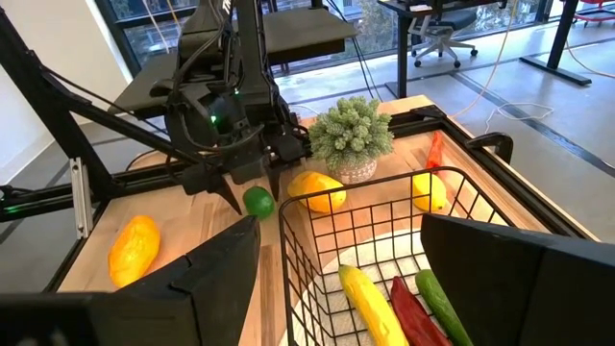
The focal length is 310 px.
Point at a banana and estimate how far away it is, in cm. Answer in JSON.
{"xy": [363, 294], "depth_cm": 34.9}
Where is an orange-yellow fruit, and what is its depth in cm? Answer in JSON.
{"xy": [133, 253], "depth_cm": 44.7}
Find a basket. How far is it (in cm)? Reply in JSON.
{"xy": [363, 235], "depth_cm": 46.3}
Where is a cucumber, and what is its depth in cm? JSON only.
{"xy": [430, 289], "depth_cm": 35.4}
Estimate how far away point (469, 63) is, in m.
3.311
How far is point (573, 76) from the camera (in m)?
2.696
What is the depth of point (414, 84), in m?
3.095
